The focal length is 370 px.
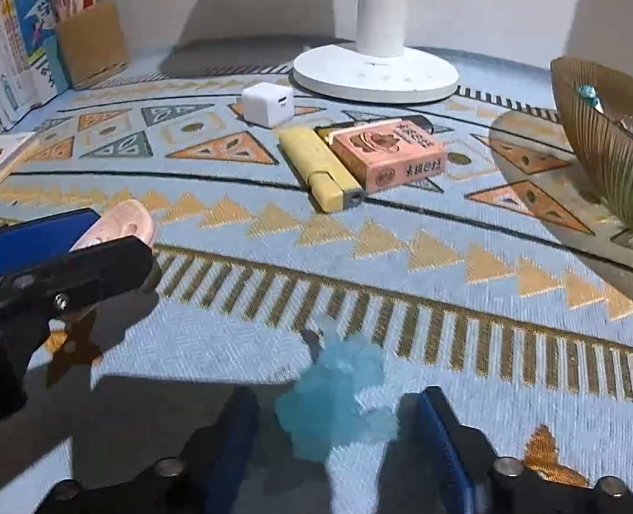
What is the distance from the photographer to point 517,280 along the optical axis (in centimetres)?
15.6

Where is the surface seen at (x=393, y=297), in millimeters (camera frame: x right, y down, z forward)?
(32, 17, 152)

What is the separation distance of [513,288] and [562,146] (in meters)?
0.187

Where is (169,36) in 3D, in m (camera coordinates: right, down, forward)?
(-0.219, -0.334, 0.450)

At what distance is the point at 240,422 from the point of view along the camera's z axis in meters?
0.086

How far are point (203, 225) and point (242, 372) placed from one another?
3.49 inches

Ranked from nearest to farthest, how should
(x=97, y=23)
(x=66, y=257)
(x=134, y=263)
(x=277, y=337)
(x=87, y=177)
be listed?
(x=66, y=257) → (x=134, y=263) → (x=277, y=337) → (x=87, y=177) → (x=97, y=23)

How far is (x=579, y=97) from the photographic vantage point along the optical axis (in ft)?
0.497

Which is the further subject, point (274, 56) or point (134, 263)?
point (274, 56)

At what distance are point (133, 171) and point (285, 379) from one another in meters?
0.190

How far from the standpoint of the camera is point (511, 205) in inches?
7.66

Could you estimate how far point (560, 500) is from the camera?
5.1 cm

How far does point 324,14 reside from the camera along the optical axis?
0.385 metres

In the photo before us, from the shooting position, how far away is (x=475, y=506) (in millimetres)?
55

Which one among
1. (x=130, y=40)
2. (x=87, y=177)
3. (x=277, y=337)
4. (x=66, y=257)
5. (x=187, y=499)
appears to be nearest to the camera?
(x=187, y=499)

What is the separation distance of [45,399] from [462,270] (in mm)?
198

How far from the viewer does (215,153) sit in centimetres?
23.9

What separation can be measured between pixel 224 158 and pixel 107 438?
181mm

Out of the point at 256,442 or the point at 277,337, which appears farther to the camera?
the point at 277,337

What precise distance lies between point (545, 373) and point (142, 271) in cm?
15.8

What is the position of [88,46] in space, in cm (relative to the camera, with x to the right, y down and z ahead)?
(-31.9, -30.6, 38.5)

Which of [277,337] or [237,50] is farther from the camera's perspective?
[237,50]

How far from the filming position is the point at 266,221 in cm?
18.8
